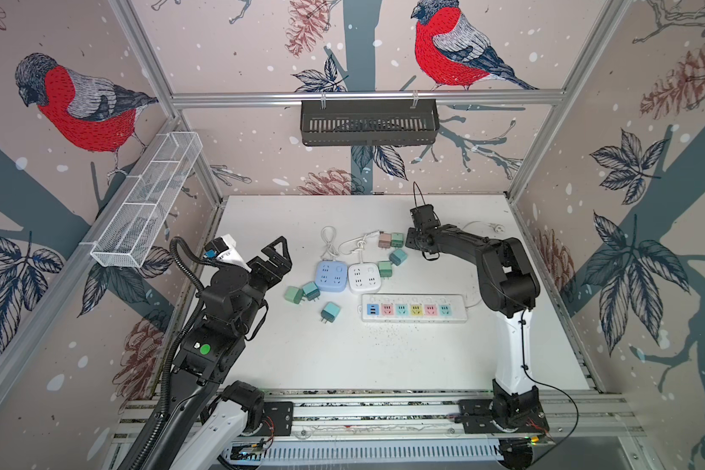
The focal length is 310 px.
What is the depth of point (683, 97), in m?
0.592
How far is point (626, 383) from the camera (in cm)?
77.1
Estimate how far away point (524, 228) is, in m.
1.189
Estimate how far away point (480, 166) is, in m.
1.175
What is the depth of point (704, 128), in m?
0.556
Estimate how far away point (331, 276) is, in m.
0.970
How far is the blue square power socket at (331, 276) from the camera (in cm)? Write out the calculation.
True size ~ 10.3 cm
Edge pixels: (315, 276), (347, 276)
Apparent size = 347 - 315 = 32 px
Depth = focal length * true size / apparent size = 310 * 10.3 / 32 = 99.8 cm
